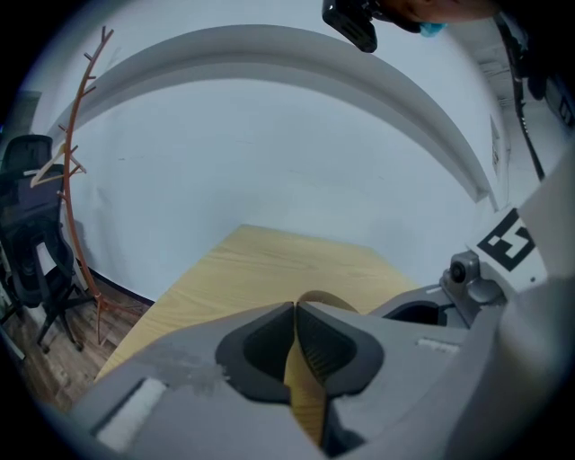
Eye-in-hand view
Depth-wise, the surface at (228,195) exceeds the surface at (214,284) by 10.7 inches.
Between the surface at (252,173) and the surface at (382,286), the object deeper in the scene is the surface at (252,173).
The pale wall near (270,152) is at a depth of 17.4 inches.
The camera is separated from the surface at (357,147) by 17.9 inches.
